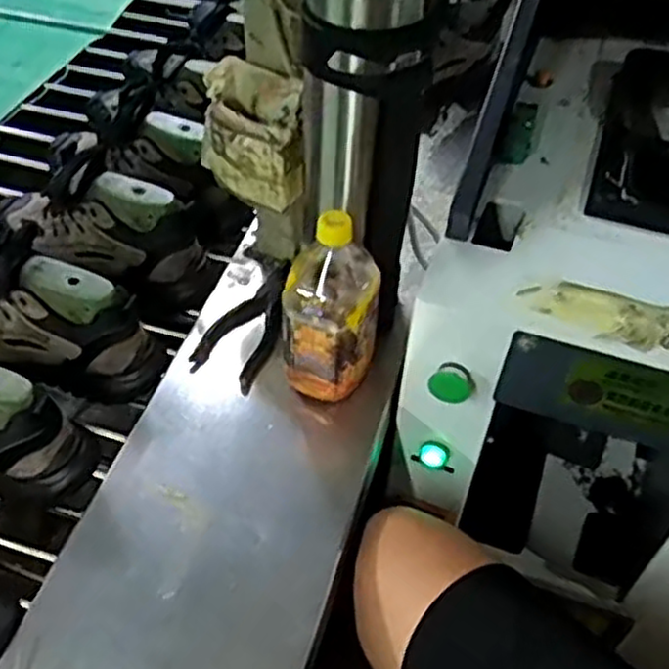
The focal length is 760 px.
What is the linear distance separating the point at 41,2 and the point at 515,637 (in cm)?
160.7

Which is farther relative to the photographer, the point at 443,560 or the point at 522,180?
the point at 522,180

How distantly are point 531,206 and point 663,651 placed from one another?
0.612m

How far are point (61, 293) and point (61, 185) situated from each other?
18.3cm

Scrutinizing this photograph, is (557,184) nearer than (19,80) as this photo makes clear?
Yes

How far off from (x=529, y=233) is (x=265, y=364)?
309 mm

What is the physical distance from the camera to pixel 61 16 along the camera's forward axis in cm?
160.3

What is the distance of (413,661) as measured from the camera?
62.6cm

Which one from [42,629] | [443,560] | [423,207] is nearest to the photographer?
[42,629]

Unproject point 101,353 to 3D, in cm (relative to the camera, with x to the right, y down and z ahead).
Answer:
(-24.9, 2.1, 79.8)

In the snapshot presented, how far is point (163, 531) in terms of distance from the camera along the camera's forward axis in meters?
0.687

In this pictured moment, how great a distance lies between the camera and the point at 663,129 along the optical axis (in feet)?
3.340

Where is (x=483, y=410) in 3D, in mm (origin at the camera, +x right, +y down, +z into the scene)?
(149, 78, 774)

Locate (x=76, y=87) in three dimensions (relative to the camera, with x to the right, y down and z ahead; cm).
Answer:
(-47.0, -44.7, 137.8)

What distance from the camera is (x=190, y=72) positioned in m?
1.080

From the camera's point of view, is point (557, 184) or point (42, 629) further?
point (557, 184)

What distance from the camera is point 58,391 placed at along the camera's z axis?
846mm

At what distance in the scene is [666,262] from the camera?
2.486ft

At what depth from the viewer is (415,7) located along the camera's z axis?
64.7cm

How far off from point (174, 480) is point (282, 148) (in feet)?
1.153

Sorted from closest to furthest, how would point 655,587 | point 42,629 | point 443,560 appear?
point 42,629 → point 443,560 → point 655,587

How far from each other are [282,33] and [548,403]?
43.2cm

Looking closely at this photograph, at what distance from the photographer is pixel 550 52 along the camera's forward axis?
1047 mm
